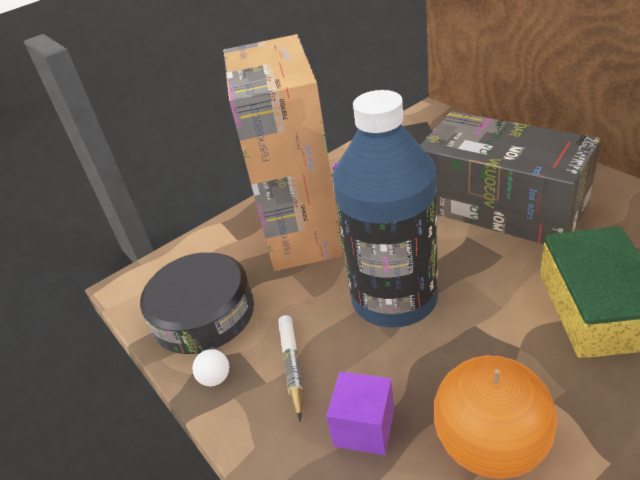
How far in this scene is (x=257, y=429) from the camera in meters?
0.39

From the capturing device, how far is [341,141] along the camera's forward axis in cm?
209.0

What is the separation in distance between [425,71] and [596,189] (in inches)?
78.68

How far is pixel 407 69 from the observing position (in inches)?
96.63

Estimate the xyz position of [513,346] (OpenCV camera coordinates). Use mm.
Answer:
(136, 75, 415)

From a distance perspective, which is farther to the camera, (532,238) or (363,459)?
(532,238)

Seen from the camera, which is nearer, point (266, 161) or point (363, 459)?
point (363, 459)

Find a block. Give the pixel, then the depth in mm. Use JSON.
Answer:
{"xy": [361, 412], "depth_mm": 354}

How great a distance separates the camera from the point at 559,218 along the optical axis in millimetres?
464

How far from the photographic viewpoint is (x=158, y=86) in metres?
2.68

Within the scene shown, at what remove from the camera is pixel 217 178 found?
79.51 inches

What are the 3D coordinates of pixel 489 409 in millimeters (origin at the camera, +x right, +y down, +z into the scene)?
(90, 90, 314)

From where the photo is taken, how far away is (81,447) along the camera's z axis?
1.27 metres

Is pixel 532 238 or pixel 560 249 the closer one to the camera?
pixel 560 249

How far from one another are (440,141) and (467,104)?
180 mm

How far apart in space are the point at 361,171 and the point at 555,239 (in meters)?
0.17

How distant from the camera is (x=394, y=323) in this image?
1.447 ft

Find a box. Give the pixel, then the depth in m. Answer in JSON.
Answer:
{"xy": [284, 149], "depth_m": 0.437}

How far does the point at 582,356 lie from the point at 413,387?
0.12m
